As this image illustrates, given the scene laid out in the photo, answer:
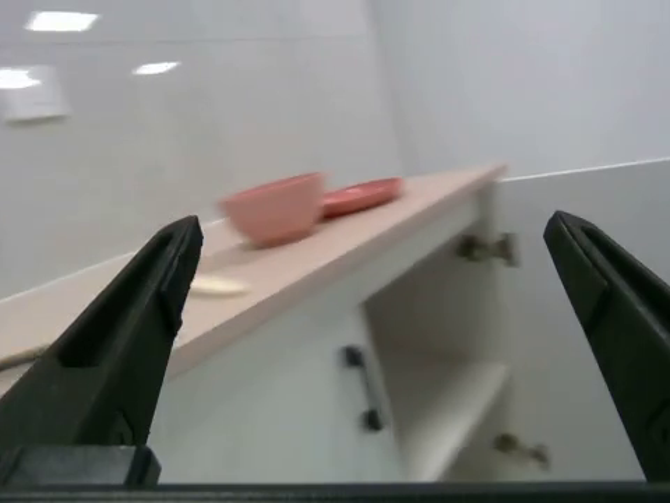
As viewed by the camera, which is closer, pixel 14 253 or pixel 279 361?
pixel 279 361

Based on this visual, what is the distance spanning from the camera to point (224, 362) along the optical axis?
395 millimetres

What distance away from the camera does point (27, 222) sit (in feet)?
2.661

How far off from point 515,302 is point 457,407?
208 mm

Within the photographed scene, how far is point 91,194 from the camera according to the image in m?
0.888

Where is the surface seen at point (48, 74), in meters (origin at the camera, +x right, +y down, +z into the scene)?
(-0.501, -0.308, 0.810)

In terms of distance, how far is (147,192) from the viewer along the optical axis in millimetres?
913

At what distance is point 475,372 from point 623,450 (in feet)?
0.903

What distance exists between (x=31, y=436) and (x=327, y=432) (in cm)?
45.8

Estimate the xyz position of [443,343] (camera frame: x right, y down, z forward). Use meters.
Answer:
(0.210, 0.179, 0.887)

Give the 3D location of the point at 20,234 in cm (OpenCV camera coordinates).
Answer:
(-54.7, -3.0, 80.4)

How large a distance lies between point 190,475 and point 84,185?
70.1 cm

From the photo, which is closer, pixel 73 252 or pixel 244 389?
pixel 244 389

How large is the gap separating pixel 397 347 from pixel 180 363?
25.79 inches

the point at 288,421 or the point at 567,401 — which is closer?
the point at 288,421

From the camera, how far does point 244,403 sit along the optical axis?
0.411 metres

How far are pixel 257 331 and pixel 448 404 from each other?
496 millimetres

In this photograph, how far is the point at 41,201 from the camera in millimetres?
816

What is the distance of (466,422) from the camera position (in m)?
0.732

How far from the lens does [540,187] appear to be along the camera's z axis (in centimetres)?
72.2

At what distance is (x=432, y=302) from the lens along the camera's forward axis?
87.4 cm
